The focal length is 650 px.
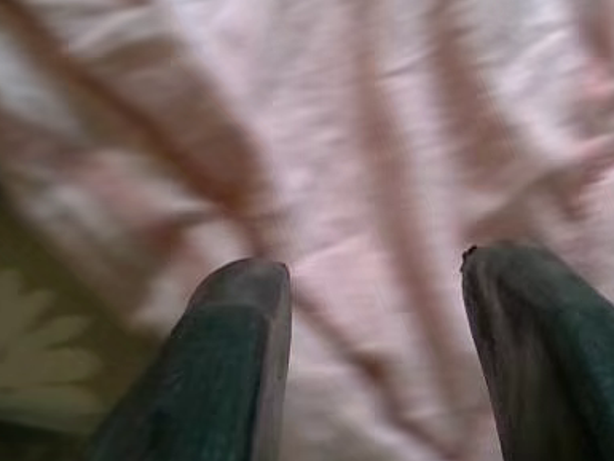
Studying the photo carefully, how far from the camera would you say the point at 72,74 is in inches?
5.96

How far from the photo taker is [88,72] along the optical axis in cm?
15.1

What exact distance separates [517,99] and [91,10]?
4.00 inches

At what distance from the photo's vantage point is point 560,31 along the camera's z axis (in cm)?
15.5

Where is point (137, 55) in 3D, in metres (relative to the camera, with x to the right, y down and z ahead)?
(-0.038, -0.040, 0.148)

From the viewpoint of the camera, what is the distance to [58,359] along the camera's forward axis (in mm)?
197

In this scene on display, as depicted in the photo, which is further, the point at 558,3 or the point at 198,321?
the point at 558,3

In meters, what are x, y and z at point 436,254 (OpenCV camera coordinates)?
(0.032, 0.006, 0.154)

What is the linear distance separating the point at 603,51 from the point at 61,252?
14.5cm

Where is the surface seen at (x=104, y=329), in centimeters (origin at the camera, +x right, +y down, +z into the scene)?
(-5.7, 2.8, 18.8)

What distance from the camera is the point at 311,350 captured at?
0.500 ft

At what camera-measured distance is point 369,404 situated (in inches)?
6.01

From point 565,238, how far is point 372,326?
0.051 metres

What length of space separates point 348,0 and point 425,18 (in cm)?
2.1

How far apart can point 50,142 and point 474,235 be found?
10.3 centimetres

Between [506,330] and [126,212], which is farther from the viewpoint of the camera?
[126,212]

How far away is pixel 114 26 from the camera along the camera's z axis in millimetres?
147

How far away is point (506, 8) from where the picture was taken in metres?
0.157

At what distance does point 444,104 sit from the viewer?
0.516 feet

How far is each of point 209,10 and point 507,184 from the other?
8.3cm

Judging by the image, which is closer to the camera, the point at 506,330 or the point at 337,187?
the point at 506,330
